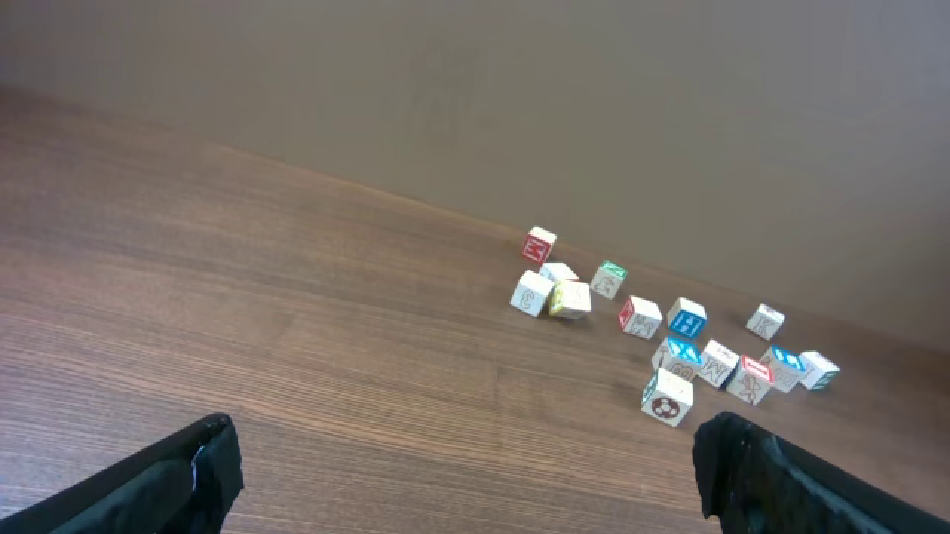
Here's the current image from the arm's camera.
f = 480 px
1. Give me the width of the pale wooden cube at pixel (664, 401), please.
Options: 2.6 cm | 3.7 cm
3.7 cm
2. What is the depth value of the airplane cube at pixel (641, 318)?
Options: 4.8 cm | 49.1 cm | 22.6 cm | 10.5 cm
49.1 cm
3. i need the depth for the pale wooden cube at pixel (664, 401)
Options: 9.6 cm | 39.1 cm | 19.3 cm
39.1 cm
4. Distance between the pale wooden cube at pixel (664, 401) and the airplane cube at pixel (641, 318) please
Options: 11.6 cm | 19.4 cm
11.6 cm
